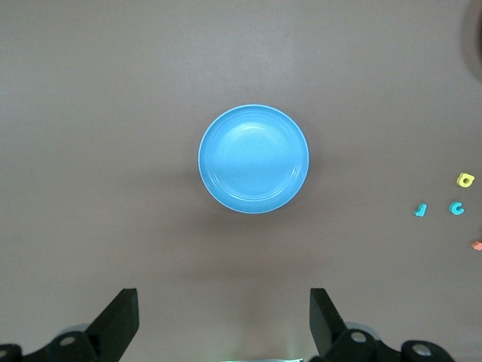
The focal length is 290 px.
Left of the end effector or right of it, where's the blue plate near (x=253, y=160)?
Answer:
Right
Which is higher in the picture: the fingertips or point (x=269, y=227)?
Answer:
Point (x=269, y=227)
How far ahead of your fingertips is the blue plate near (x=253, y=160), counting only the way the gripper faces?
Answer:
About 15.0 inches
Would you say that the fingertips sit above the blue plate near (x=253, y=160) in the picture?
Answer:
No
